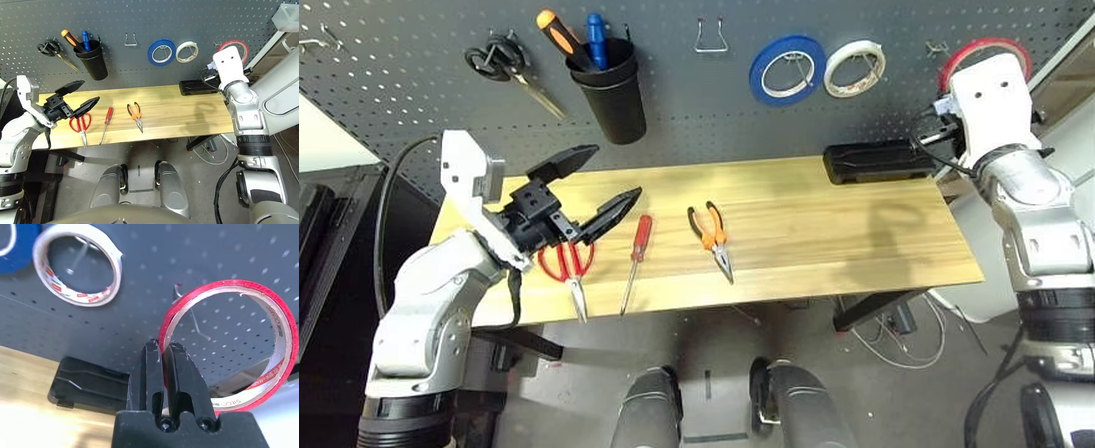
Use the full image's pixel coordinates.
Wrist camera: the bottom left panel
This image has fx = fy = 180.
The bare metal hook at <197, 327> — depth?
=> around 29.5 cm
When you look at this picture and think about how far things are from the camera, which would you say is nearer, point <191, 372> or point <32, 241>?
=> point <191, 372>
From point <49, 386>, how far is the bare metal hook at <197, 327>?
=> around 28.5 cm
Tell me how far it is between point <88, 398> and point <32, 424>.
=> around 9.2 cm
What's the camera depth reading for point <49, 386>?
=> around 34.0 cm
